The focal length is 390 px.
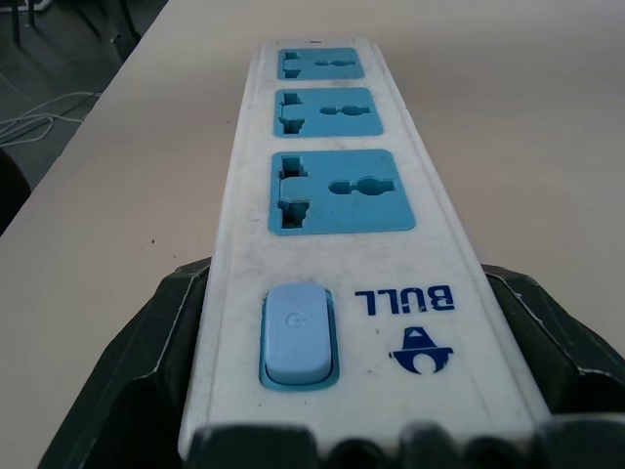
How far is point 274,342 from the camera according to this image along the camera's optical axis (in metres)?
0.06

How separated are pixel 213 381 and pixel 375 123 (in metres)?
0.08

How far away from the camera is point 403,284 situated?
7.2 centimetres

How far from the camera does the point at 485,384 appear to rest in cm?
6.0

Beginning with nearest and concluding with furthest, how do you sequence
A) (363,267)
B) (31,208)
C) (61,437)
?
(61,437) < (363,267) < (31,208)

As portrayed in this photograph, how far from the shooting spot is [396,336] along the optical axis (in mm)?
65

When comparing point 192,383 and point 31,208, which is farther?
point 31,208

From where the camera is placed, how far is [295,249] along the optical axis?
77mm

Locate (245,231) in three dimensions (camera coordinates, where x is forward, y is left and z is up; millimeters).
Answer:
(82, 13, 1)

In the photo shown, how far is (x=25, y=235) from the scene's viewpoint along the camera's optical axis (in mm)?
146

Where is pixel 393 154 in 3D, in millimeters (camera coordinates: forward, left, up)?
(102, -22, 21)

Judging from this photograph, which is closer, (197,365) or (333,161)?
(197,365)

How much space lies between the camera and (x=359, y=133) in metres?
0.11

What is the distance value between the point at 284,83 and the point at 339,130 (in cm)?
3.7

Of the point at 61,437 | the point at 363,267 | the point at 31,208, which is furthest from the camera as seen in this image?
the point at 31,208

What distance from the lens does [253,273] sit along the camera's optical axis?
0.240 ft

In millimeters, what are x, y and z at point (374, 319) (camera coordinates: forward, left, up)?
(67, -12, -15)

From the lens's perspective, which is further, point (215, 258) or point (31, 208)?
point (31, 208)

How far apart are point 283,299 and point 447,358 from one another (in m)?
0.03

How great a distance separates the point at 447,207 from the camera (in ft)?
0.28

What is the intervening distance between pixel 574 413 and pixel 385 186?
0.06 metres

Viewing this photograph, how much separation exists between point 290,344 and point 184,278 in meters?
0.03
